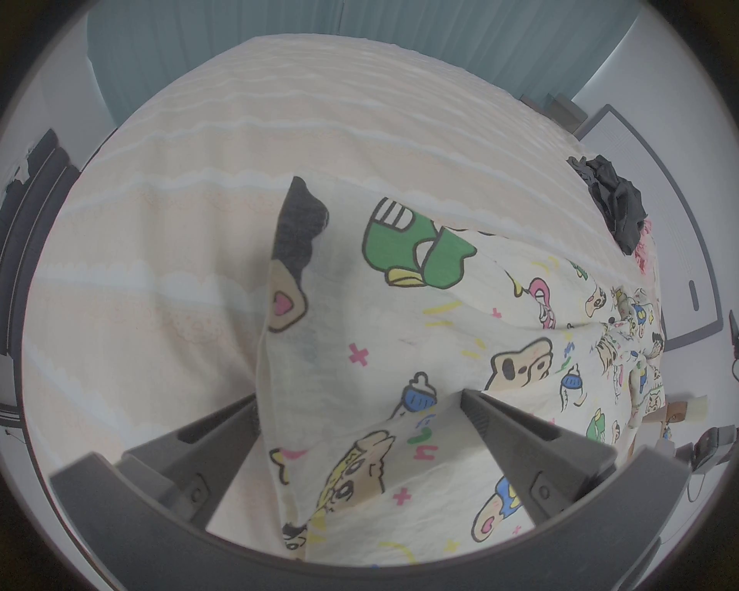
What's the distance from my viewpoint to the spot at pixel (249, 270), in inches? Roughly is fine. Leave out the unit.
3
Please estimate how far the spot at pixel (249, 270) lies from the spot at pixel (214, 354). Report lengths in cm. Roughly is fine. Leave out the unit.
4
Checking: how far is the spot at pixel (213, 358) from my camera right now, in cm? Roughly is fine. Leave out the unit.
7
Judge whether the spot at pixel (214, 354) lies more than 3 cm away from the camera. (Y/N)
Y
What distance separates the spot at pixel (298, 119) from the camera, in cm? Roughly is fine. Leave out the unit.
14
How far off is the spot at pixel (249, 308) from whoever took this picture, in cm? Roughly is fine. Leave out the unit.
8
